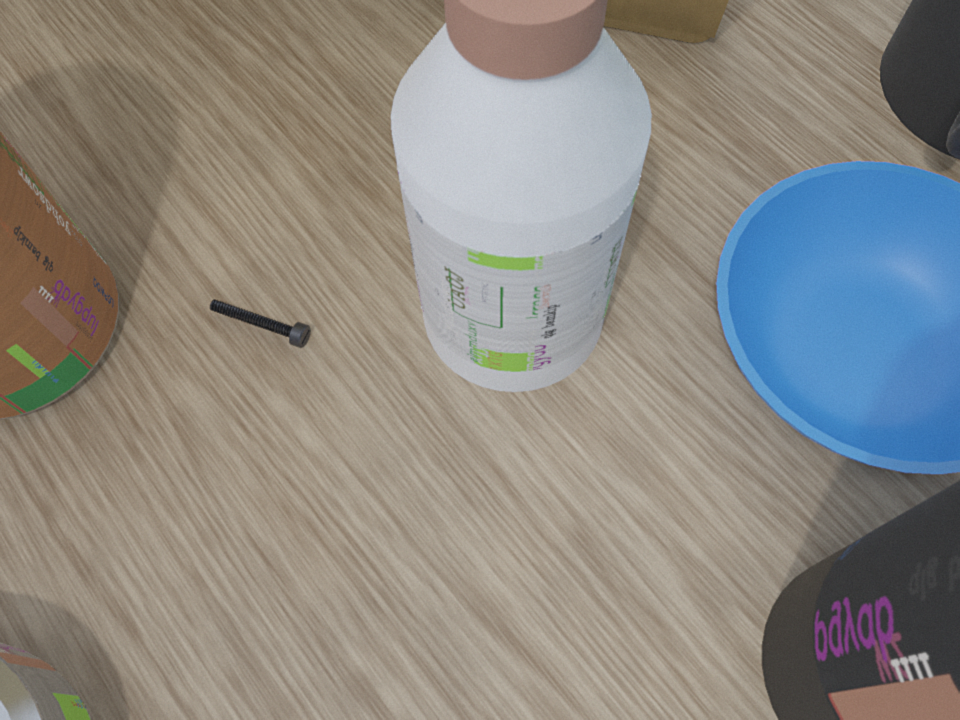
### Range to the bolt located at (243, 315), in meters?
0.260 meters

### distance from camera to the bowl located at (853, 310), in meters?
0.259 meters

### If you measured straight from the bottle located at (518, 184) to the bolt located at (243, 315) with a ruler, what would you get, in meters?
0.125 meters

